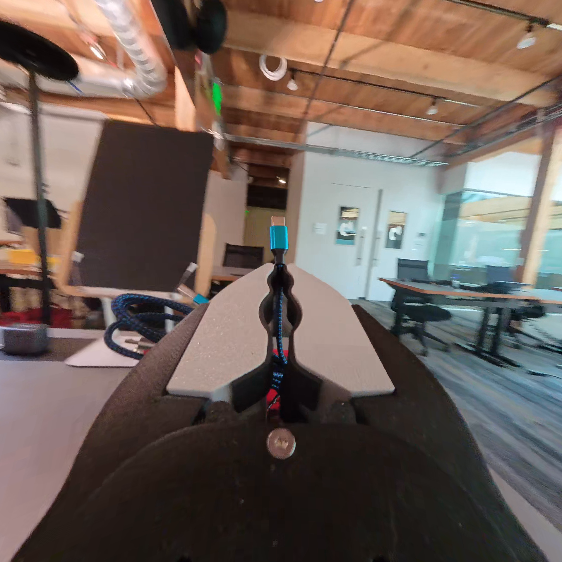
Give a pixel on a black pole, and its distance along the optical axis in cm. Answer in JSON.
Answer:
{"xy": [38, 197], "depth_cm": 132.4}

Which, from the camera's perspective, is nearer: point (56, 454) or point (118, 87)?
point (56, 454)

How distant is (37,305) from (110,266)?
10.019 feet

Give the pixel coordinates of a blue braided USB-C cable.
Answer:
(281, 316)

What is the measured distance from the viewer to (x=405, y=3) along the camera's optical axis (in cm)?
231.5

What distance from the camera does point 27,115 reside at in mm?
4006

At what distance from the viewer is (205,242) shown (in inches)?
23.10

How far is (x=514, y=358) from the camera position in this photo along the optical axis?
2632mm

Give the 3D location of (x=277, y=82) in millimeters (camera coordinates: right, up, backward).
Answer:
(-55, 3005, -3568)

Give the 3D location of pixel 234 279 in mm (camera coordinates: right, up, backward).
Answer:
(-352, 12, -1780)

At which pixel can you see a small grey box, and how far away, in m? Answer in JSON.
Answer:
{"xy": [24, 337], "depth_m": 0.529}

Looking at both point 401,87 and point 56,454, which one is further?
point 401,87

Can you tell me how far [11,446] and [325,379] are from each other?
48.4cm

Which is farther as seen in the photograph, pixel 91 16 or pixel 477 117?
pixel 477 117

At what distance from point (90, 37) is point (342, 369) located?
13.041ft

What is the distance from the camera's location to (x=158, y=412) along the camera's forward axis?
5.9 centimetres

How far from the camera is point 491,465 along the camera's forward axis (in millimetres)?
1214

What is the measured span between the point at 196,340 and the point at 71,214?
692 mm

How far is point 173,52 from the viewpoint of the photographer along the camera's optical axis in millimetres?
1758

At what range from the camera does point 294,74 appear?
3.355 m
